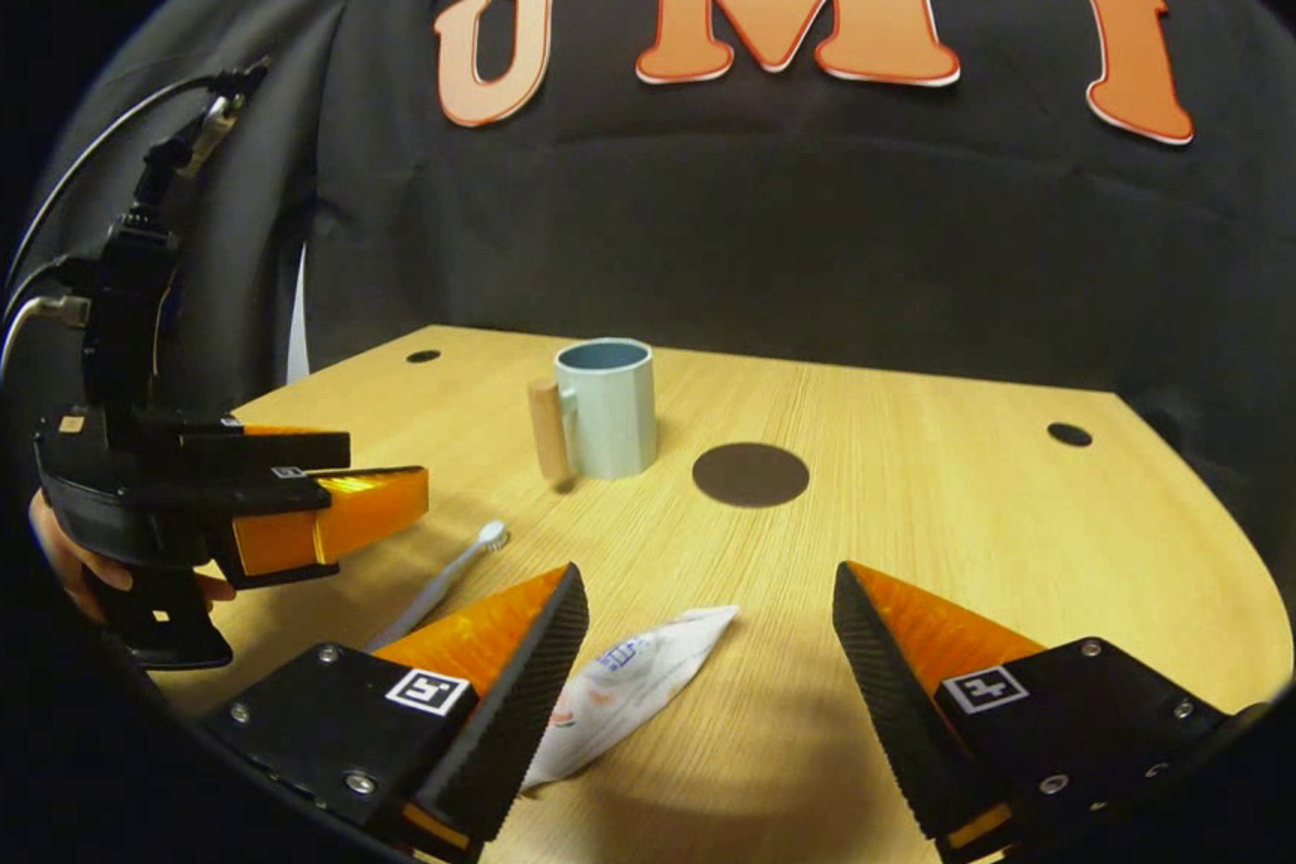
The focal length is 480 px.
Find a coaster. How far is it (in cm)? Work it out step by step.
Position in the image: (750, 474)
Endpoints: (692, 475), (809, 475)
Size in pixels = 809 - 692 = 117 px
Actual size: about 9.1 cm
Depth = focal length * actual size / size in pixels = 480 * 9.1 / 117 = 37.3 cm
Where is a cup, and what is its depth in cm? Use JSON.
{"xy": [606, 407], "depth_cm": 34.0}
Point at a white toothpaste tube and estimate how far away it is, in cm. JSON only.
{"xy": [626, 693], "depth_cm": 16.9}
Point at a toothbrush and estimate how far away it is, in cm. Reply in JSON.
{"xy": [438, 582], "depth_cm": 23.3}
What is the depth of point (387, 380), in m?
0.549
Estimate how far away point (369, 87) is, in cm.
58.0
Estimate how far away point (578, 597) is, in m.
0.132
